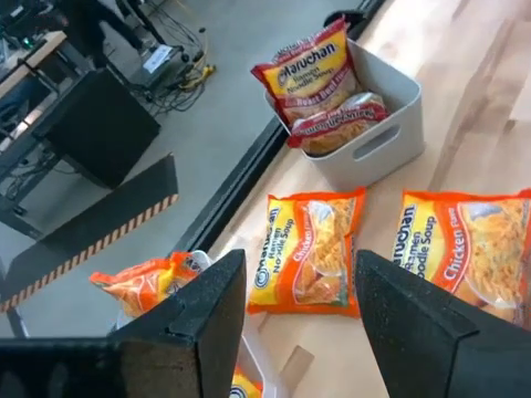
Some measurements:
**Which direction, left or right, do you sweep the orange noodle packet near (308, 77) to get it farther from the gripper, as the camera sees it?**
Right

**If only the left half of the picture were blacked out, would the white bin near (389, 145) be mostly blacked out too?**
No

